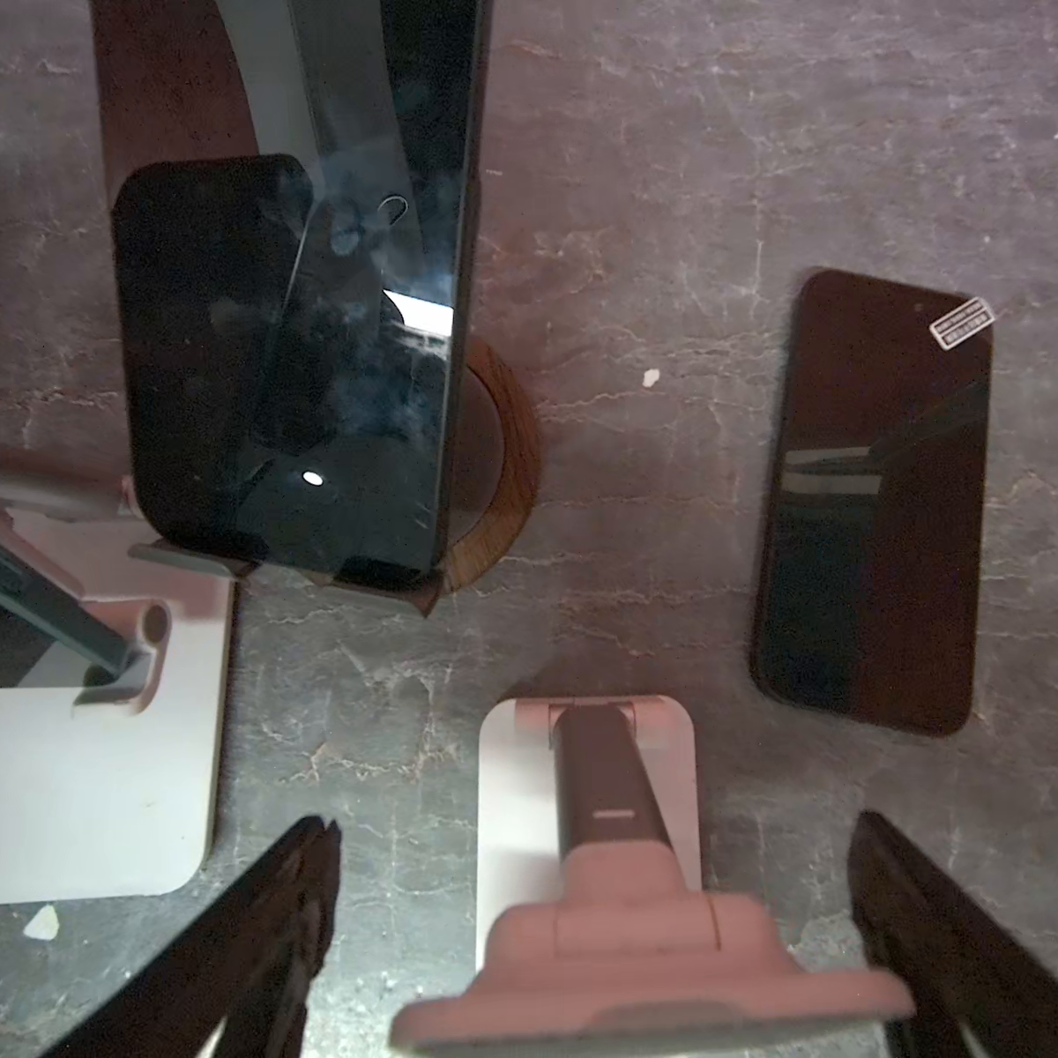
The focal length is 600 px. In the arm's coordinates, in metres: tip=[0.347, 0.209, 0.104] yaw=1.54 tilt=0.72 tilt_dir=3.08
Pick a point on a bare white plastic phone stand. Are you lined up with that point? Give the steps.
Bare white plastic phone stand: pixel (629, 964)
Spot straight below the gripper: (573, 837)
Error right in the image ≈ 0.006 m
Error up in the image ≈ -0.009 m
Image right, in the arm's axes = (cos(yaw), sin(yaw)) = (cos(1.54), sin(1.54)) = (0.031, 1.000)
Image up, in the arm's axes = (-sin(yaw), cos(yaw)) = (-1.000, 0.031)
Move = error right · image right + error up · image up = 0.006 · (0.031, 1.000) + (-0.009) · (-1.000, 0.031) = (0.009, 0.006) m
Target = tip + move = (0.347, 0.209) + (0.009, 0.006) = (0.356, 0.215) m
Distance to move = √(0.009² + 0.006²) = 0.011 m
Lined up (within 0.02 m)? 0.011 < 0.02, so yes
